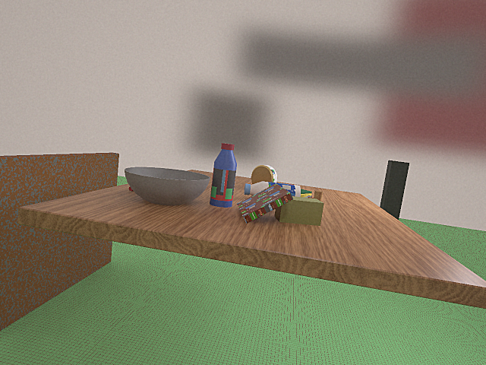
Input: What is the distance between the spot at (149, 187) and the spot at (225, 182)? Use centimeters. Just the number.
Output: 17.1
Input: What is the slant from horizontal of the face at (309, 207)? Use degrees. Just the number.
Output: 90
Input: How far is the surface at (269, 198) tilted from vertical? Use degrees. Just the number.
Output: 57
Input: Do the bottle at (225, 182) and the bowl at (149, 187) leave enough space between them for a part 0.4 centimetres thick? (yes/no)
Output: Yes
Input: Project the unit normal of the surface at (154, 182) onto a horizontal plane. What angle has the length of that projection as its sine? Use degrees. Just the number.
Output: 75
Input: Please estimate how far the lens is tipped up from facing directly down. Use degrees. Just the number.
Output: 83
